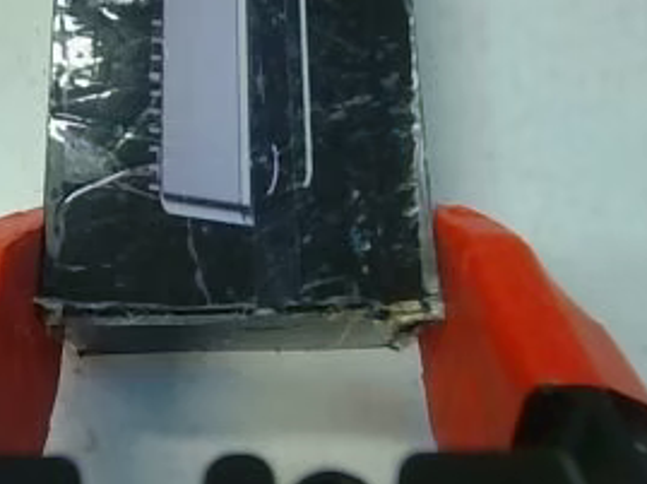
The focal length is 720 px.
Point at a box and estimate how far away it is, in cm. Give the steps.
Location: (239, 184)
Edge pixels: (54, 20), (412, 20)
Size in pixels = 412 − 54 = 358 px
True size ≈ 5.7 cm
Distance from the camera = focal length × true size / size in pixels = 720 × 5.7 / 358 = 11.5 cm
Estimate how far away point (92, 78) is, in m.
0.114
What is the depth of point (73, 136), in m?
0.111
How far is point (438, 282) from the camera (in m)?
0.105
